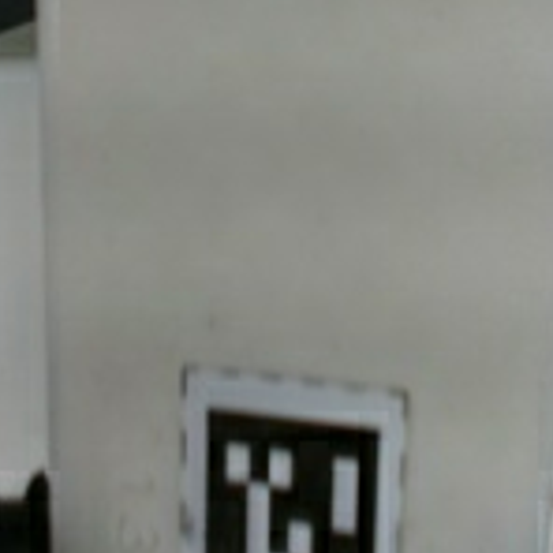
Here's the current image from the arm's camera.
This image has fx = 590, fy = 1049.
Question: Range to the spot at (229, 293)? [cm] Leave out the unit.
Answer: 7.0

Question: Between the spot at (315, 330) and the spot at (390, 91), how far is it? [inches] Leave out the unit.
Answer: 0.7

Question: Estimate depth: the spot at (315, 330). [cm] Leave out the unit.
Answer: 7.0

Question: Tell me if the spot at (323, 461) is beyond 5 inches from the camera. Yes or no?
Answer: no

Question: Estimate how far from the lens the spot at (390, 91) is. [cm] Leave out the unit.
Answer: 6.7

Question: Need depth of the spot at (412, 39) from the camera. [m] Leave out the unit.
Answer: 0.066

